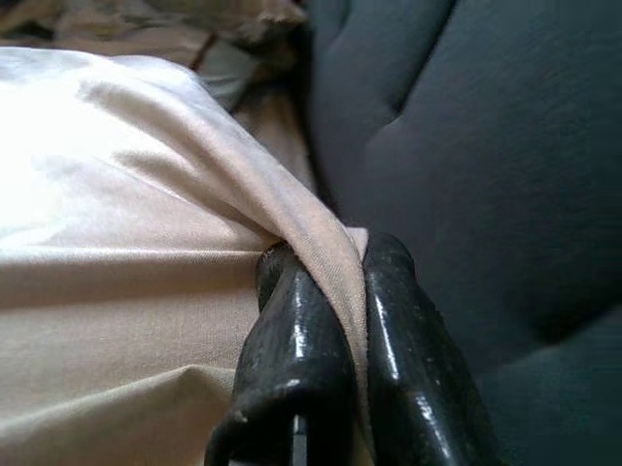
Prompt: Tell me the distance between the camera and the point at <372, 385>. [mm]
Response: About 57 millimeters.

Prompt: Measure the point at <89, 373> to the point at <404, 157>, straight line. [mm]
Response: About 274 millimeters.

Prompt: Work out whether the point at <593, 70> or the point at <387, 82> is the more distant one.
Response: The point at <387, 82>.

